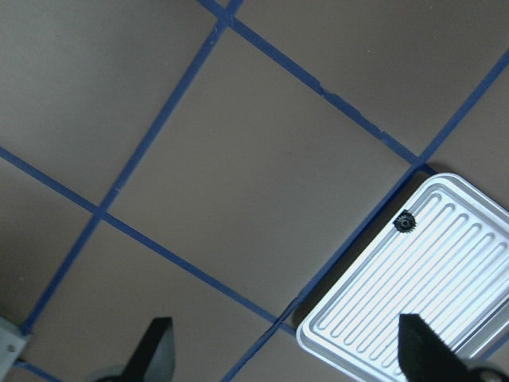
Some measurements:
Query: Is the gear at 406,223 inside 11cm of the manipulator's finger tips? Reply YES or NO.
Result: NO
